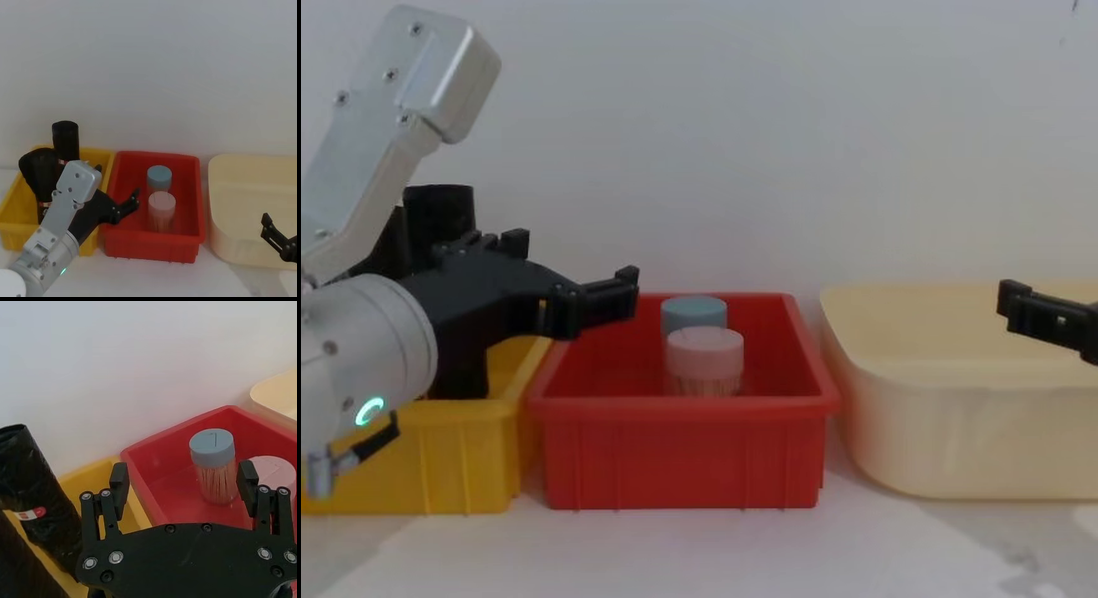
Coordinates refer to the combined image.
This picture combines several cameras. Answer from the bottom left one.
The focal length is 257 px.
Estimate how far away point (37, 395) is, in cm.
28.0
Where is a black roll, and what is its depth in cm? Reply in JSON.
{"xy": [23, 481], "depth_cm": 21.3}
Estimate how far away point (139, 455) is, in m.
0.347
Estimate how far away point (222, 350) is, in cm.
37.4
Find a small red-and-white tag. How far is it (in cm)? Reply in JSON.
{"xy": [33, 512], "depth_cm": 22.7}
